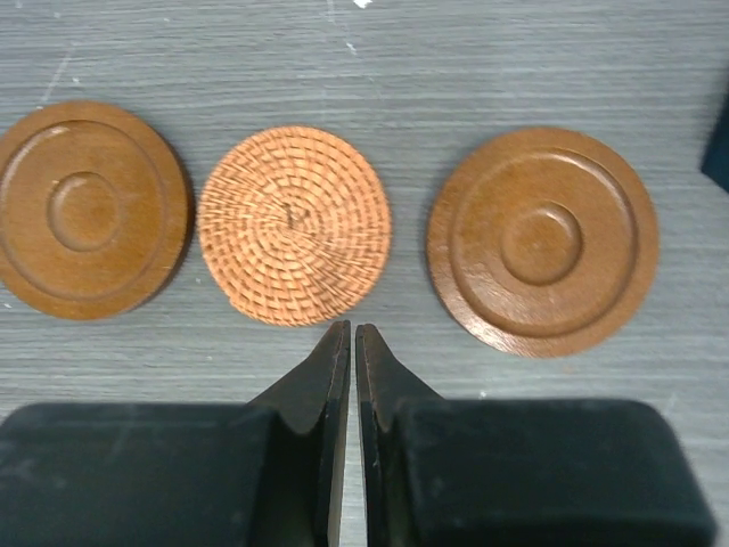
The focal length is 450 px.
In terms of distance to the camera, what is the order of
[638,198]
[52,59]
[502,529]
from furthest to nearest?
[52,59]
[638,198]
[502,529]

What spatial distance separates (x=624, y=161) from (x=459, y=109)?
0.267ft

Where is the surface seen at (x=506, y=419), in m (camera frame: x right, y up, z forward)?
(0.011, -0.011, 0.033)

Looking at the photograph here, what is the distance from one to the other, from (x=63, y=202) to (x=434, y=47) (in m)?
0.204

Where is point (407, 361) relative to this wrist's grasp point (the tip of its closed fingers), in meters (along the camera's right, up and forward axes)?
(0.027, -0.024, 0.078)

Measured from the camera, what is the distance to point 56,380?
0.772 feet

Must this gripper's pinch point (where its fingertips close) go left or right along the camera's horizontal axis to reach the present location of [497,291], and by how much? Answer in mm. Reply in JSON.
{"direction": "right", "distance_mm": 69}

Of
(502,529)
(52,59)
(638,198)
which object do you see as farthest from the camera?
(52,59)

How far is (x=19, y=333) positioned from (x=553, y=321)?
274mm

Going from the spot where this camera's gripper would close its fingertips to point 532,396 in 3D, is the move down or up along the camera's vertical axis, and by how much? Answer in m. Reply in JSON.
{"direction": "down", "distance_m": 0.041}

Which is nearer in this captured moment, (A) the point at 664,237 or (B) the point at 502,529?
(B) the point at 502,529

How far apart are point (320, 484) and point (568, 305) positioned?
6.87 inches

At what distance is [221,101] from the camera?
0.227 meters

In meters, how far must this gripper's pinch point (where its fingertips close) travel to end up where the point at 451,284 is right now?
0.081

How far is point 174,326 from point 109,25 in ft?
0.520

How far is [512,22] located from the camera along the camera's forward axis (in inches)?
8.65

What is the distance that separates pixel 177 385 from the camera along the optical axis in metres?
0.232

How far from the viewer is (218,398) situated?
0.232 meters

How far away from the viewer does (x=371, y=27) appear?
0.731ft

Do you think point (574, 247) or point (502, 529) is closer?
point (502, 529)

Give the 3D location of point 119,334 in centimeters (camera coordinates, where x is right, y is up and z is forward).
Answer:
(-12.6, -2.9, 23.3)

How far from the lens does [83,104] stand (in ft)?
0.717

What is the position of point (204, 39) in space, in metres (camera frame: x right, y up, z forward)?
(-0.079, 0.122, 0.226)

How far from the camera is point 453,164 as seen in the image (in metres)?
0.223

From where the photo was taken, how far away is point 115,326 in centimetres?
23.3

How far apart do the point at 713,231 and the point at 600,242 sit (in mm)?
61
